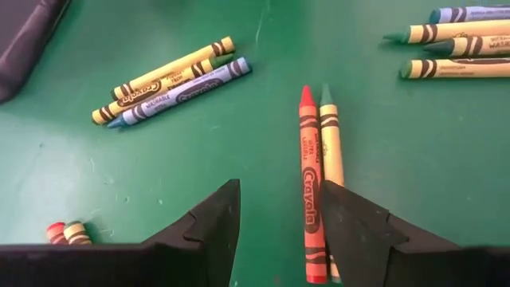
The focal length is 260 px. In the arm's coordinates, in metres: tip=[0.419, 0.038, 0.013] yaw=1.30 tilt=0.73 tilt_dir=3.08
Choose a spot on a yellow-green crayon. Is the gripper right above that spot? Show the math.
Yellow-green crayon: at (330, 143)
Going straight down, the gripper lands at: (284, 197)
Gap right in the picture: about 0.023 m
Gap up in the picture: about 0.023 m
Picture right, in the arm's axes = (cos(yaw), sin(yaw)) = (cos(1.30), sin(1.30)) = (0.267, 0.964)
Picture up, in the arm's axes = (-sin(yaw), cos(yaw)) = (-0.964, 0.267)
Move = gap right * picture right + gap up * picture up = 0.023 * (0.267, 0.964) + 0.023 * (-0.964, 0.267) = (-0.016, 0.028) m
Target = tip + move = (0.419, 0.038) + (-0.016, 0.028) = (0.403, 0.066) m
Length of the move = sqrt((-0.016)^2 + 0.028^2) = 0.032 m
Lined up (within 0.02 m)? 0.032 >= 0.02, so no
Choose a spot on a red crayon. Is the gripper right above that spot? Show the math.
Red crayon: at (309, 183)
Going straight down, the gripper lands at: (284, 197)
Gap right in the picture: about 0.011 m
Gap up in the picture: about 0.004 m
Picture right, in the arm's axes = (cos(yaw), sin(yaw)) = (cos(1.30), sin(1.30)) = (0.267, 0.964)
Picture up, in the arm's axes = (-sin(yaw), cos(yaw)) = (-0.964, 0.267)
Move = gap right * picture right + gap up * picture up = 0.011 * (0.267, 0.964) + 0.004 * (-0.964, 0.267) = (-0.001, 0.012) m
Target = tip + move = (0.419, 0.038) + (-0.001, 0.012) = (0.418, 0.050) m
Length of the move = sqrt((-0.001)^2 + 0.012^2) = 0.012 m
Lined up (within 0.02 m)? 0.012 < 0.02, so yes
